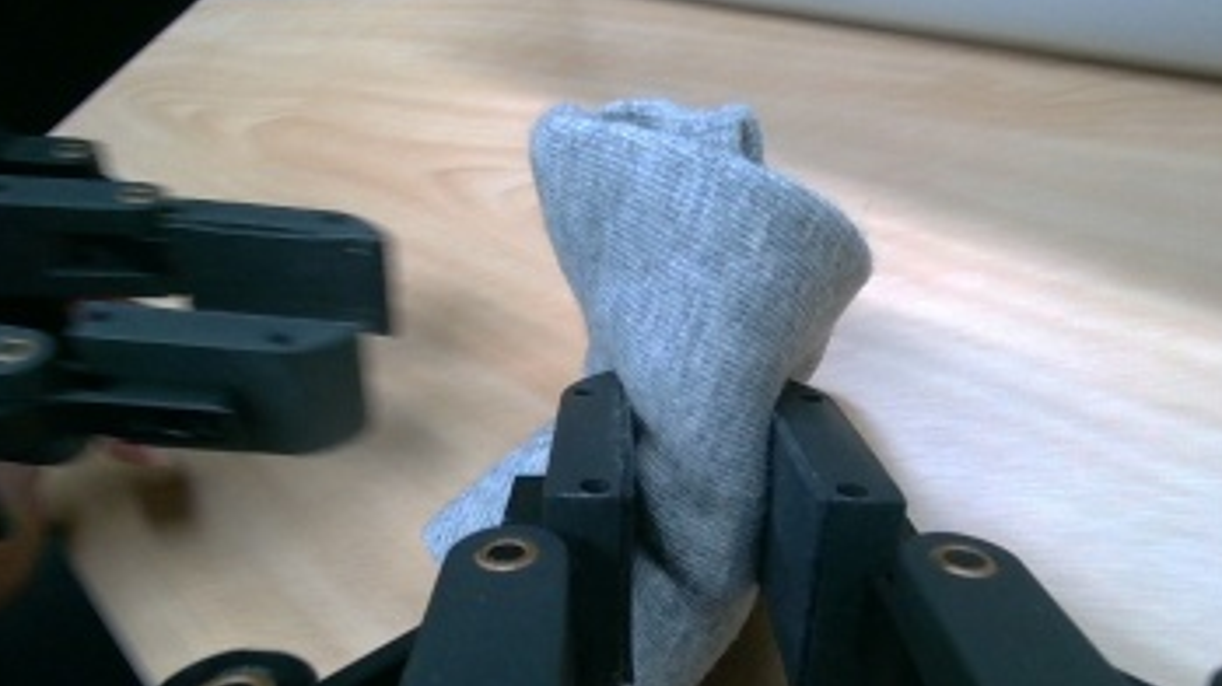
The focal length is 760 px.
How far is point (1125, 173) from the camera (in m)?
0.131
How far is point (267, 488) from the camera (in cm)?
17.4
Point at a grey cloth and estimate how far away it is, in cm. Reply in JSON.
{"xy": [709, 257], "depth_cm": 8.0}
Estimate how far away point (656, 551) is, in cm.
9.0
